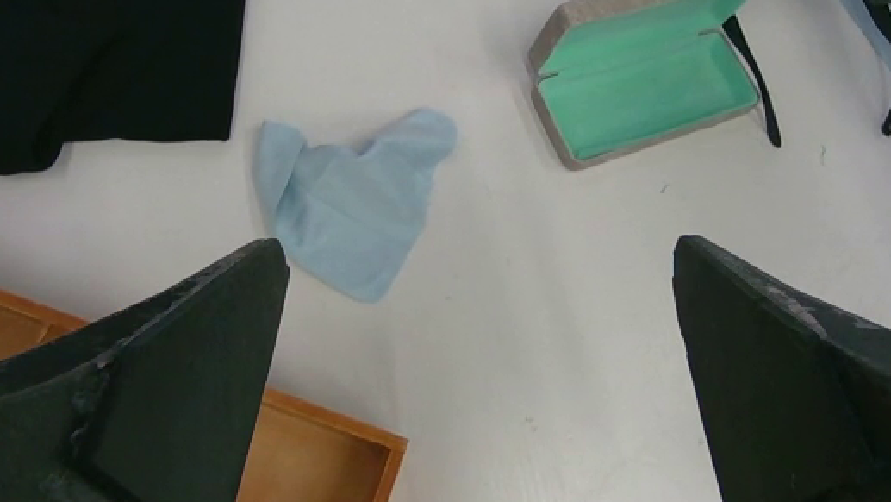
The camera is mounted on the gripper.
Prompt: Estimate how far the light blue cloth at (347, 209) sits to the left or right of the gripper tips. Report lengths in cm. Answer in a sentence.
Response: Compared with the fingertips, the light blue cloth at (347, 209) sits off to the side by 7.7 centimeters to the left.

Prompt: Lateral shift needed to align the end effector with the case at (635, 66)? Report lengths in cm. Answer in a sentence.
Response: The lateral offset of the case at (635, 66) from the gripper fingertips is 11.0 centimeters to the right.

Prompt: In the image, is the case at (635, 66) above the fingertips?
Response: Yes.

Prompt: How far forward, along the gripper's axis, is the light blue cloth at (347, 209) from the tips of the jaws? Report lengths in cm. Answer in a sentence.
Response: The axial distance from the jaws to the light blue cloth at (347, 209) is 14.8 centimeters.

